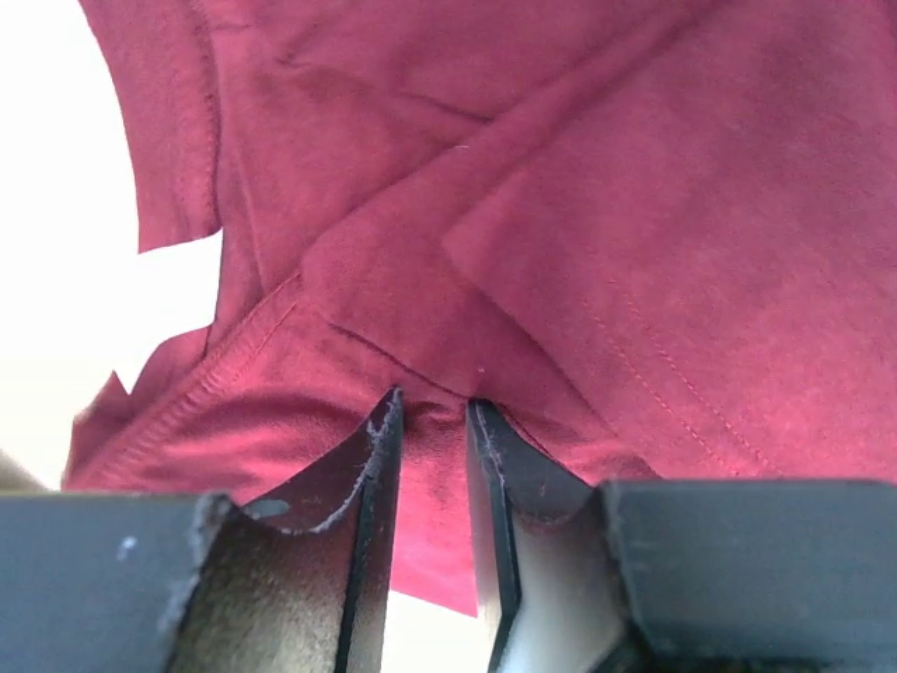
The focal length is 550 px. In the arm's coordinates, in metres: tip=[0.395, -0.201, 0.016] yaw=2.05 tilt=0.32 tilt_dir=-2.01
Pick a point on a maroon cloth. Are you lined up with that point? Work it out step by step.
Maroon cloth: pixel (606, 218)
Where the gripper would land: (437, 407)
Offset right in the image ≈ 0.035 m
Offset up in the image ≈ 0.057 m
Image right, in the arm's axes = (cos(yaw), sin(yaw)) = (cos(2.05), sin(2.05)) = (-0.461, 0.887)
Image up, in the arm's axes = (-sin(yaw), cos(yaw)) = (-0.887, -0.461)
Move = offset right × image right + offset up × image up = 0.035 × (-0.461, 0.887) + 0.057 × (-0.887, -0.461) = (-0.067, 0.005) m
Goal = tip + move = (0.395, -0.201) + (-0.067, 0.005) = (0.328, -0.196) m
Distance to move = √((-0.067)² + 0.005²) = 0.067 m
Lined up (within 0.02 m)? 0.067 ≥ 0.02, so no
